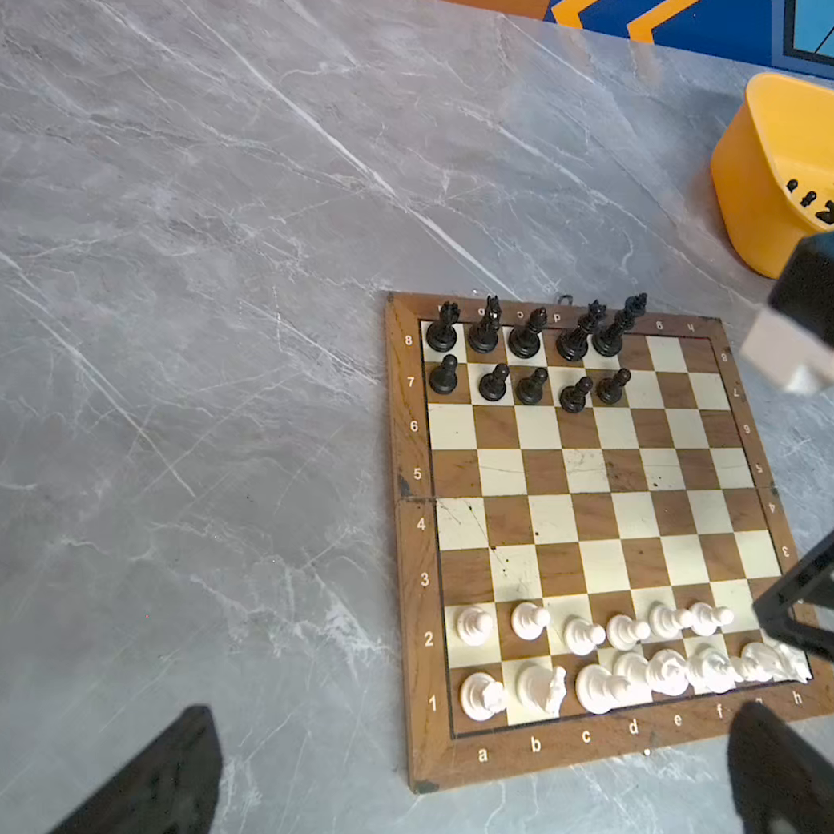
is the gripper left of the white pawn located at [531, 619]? yes
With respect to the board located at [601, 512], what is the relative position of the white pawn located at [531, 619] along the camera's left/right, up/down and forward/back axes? 4.3 centimeters left, 4.2 centimeters down, 4.3 centimeters back
